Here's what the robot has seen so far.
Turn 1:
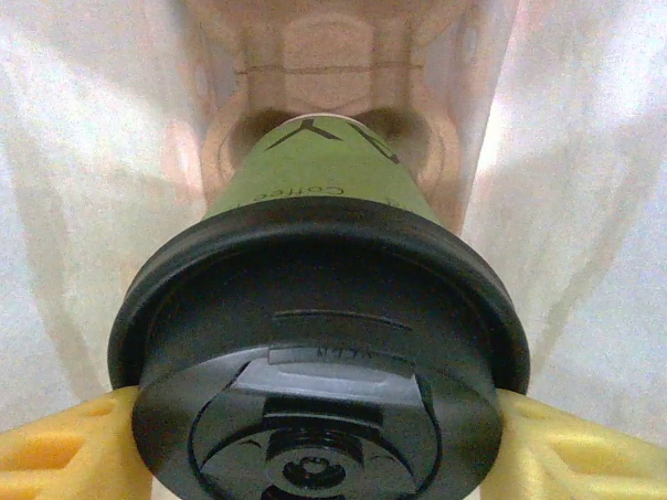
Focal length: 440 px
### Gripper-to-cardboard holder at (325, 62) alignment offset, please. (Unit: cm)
right by 0.3; up by 6.6

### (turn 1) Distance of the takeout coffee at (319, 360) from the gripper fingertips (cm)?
3.7

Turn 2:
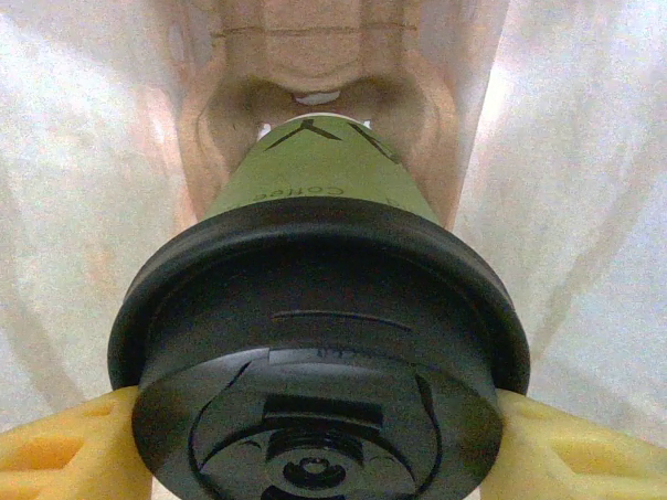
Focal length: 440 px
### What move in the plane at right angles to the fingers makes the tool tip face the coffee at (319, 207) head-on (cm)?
right by 0.0; up by 4.8

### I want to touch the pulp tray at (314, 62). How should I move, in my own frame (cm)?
left by 0.1; up by 6.6; forward by 10.7

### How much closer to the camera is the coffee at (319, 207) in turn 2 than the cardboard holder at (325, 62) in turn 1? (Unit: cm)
9.7

